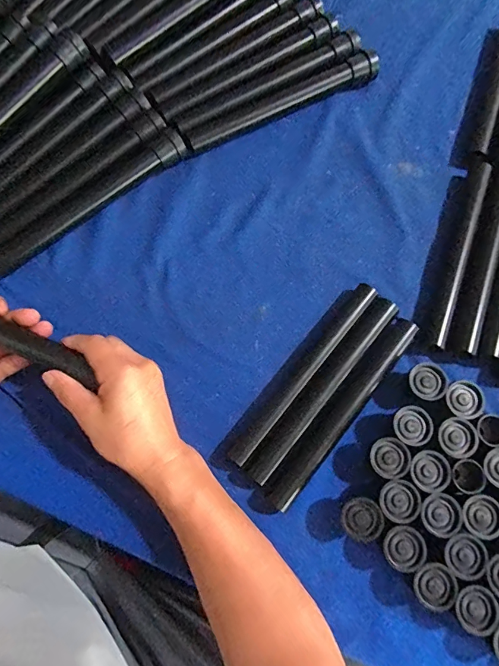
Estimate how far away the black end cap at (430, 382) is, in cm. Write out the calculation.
Edges: (408, 382), (448, 382)
Physical size ≈ 3.9 cm
Apparent size = 448 - 408 = 40 px
Focal length ≈ 400 px
Distance from the camera = focal length × physical size / apparent size = 400 × 3.9 / 40 = 39.0 cm
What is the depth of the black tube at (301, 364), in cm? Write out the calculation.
Edges: (366, 285), (229, 460)
Physical size ≈ 22.6 cm
Apparent size = √((366 - 229)² + (460 - 285)²) = 222 px
Distance from the camera = focal length × physical size / apparent size = 400 × 22.6 / 222 = 40.7 cm
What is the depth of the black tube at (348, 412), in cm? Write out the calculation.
Edges: (410, 322), (272, 505)
Physical size ≈ 22.4 cm
Apparent size = √((410 - 272)² + (505 - 322)²) = 229 px
Distance from the camera = focal length × physical size / apparent size = 400 × 22.4 / 229 = 39.1 cm
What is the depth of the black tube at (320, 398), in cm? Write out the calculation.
Edges: (388, 301), (251, 479)
Physical size ≈ 22.1 cm
Apparent size = √((388 - 251)² + (479 - 301)²) = 225 px
Distance from the camera = focal length × physical size / apparent size = 400 × 22.1 / 225 = 39.3 cm
